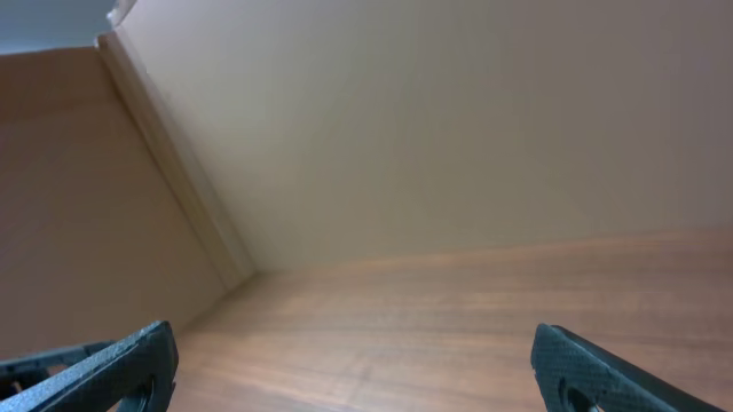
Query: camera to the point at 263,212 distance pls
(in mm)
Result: Approx. 986 mm
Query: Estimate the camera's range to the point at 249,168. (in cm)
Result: Approx. 93.7 cm
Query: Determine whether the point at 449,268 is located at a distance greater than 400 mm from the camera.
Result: Yes
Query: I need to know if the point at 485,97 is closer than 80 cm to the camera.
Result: Yes
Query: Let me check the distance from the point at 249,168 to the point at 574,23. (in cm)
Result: Approx. 74.1 cm
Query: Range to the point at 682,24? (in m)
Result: Approx. 0.421 m
